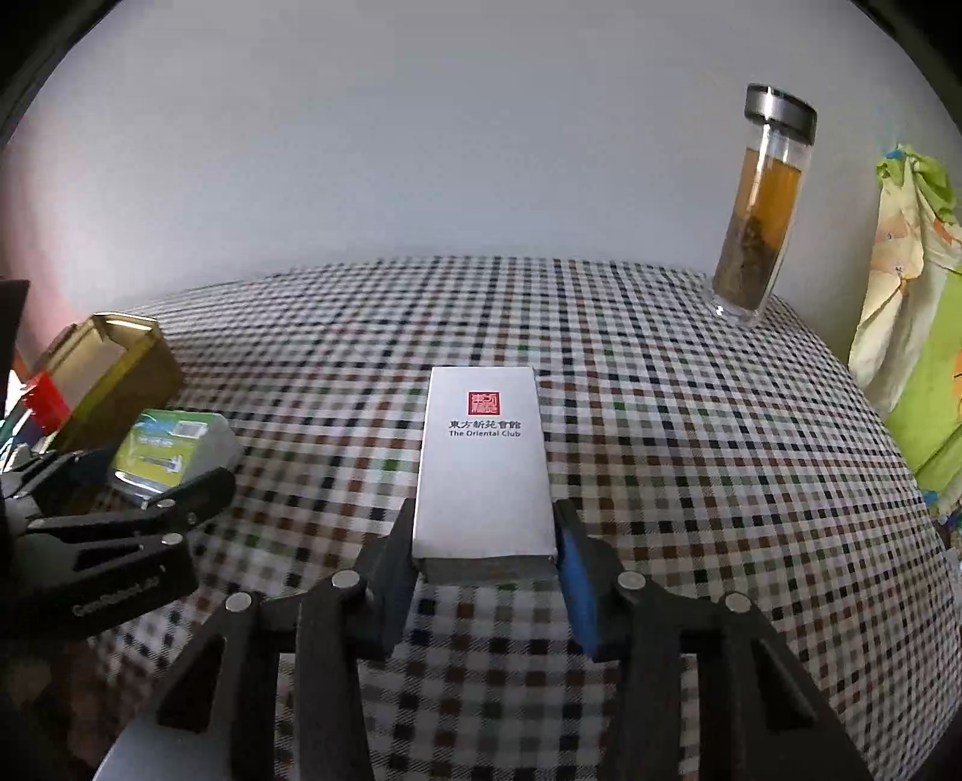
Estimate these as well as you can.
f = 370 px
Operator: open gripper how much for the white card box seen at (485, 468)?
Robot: about 3.8 centimetres
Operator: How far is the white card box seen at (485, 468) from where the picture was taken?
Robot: about 10.9 centimetres
